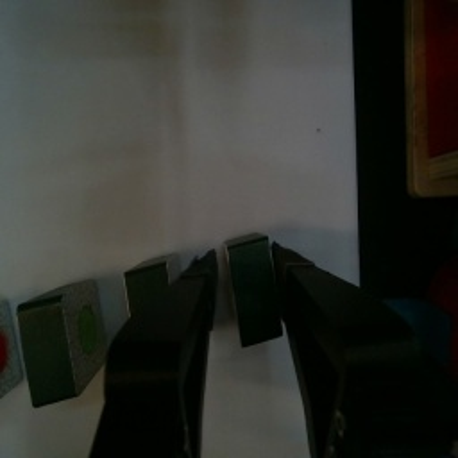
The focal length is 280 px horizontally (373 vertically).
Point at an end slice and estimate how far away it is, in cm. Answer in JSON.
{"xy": [249, 305], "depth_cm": 12.5}
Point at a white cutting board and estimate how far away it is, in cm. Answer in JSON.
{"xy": [179, 108], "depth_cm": 16.3}
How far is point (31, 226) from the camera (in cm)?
16.1
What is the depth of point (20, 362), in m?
0.161
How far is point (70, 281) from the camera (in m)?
0.162
